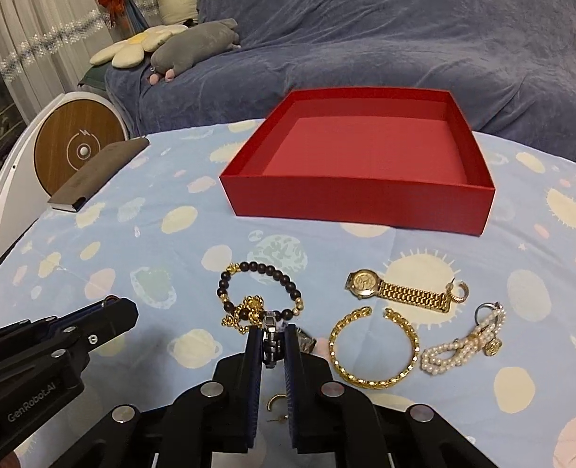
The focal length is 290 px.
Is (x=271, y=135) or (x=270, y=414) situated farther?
(x=271, y=135)

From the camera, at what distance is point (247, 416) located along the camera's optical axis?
0.210 feet

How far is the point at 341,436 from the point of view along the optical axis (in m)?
0.056

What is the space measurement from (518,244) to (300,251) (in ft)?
0.657

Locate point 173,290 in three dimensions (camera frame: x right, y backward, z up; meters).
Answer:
(-0.101, -0.239, -0.049)

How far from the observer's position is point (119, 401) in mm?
166

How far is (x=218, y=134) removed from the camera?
46.3cm

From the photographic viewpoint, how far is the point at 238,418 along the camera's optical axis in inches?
2.47

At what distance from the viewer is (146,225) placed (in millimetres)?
319

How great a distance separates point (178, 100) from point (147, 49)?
15.25 inches

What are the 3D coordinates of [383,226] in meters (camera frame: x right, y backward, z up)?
(0.084, -0.244, 0.007)

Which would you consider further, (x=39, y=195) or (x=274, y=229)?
(x=39, y=195)

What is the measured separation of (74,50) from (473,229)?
5.985 feet

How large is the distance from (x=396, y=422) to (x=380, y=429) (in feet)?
0.035

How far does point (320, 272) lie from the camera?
0.735ft

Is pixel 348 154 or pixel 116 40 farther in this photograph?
pixel 116 40

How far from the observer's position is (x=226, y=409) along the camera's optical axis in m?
0.066

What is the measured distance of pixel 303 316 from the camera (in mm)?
199

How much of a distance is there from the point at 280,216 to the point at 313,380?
8.10 inches

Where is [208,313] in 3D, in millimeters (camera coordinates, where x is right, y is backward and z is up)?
(-62, -215, -62)

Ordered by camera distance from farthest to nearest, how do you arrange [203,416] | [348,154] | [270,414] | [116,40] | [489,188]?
[116,40] > [348,154] > [489,188] > [270,414] > [203,416]

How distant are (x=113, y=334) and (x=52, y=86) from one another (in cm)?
161.8

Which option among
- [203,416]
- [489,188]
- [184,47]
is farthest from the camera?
[184,47]
